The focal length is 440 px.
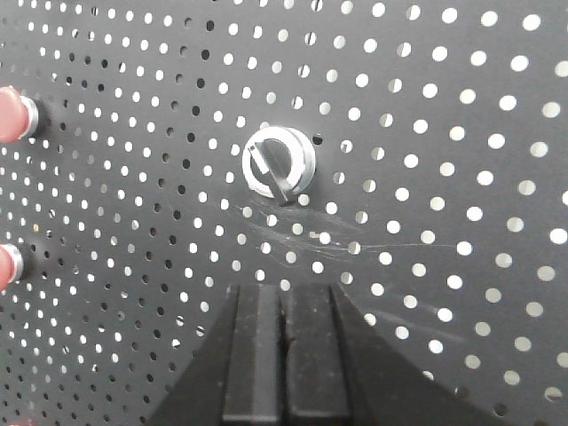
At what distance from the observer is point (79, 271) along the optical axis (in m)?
0.329

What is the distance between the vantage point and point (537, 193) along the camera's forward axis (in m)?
0.194

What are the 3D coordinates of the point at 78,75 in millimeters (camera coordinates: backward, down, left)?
(-314, -87, 144)

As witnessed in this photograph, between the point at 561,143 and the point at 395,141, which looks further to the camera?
the point at 395,141

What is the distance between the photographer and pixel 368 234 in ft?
0.751

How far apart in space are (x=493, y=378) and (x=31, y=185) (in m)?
0.338

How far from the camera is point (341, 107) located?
230 millimetres

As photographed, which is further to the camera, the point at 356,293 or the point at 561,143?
the point at 356,293

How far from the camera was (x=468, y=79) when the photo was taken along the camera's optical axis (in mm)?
203

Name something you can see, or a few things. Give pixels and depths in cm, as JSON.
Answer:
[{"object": "silver rotary knob", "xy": [278, 164], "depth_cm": 22.9}]

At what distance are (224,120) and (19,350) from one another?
27.4 centimetres

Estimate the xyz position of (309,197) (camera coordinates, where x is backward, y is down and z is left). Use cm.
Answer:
(-24.3, -0.1, -1.5)

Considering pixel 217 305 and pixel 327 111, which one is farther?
pixel 217 305

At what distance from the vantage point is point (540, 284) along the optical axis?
0.641ft

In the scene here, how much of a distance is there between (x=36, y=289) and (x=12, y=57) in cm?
18.4

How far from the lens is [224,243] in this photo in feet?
0.881

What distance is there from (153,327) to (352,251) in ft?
0.502

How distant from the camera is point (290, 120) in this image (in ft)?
0.799
